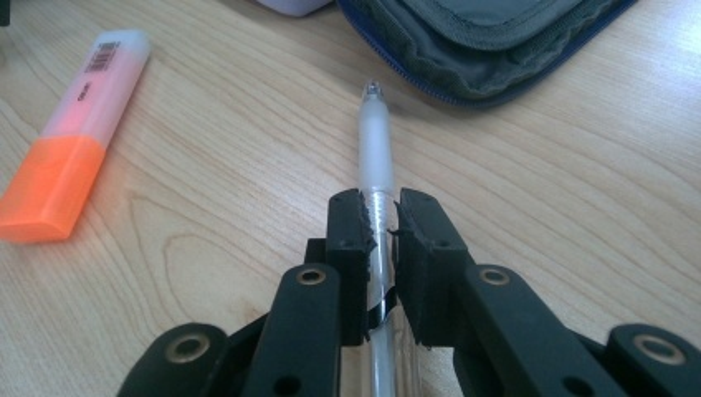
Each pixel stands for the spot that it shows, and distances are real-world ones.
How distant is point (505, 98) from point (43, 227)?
0.578 feet

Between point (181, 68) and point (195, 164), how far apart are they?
0.070m

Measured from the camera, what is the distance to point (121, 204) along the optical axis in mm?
138

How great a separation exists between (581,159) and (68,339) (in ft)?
0.607

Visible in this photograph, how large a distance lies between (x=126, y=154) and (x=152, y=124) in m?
0.018

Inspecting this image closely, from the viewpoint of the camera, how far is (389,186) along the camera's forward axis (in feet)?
0.354

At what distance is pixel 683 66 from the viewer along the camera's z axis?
159 millimetres

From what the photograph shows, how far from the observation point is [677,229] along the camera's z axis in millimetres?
116

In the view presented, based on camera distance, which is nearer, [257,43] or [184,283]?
[184,283]

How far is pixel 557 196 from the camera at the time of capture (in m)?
0.126

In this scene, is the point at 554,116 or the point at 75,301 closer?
the point at 75,301

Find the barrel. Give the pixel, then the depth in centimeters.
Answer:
(374, 153), 11.7 centimeters

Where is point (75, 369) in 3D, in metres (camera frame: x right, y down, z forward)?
(-0.081, 0.051, 0.105)

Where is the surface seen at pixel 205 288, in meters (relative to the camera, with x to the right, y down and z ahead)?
(-0.047, 0.029, 0.116)

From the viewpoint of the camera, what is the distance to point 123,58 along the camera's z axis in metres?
0.169

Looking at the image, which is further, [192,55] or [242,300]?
[192,55]

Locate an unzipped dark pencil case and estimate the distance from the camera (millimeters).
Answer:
(486,42), 141 millimeters

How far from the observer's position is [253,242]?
0.124 m

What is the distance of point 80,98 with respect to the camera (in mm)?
151
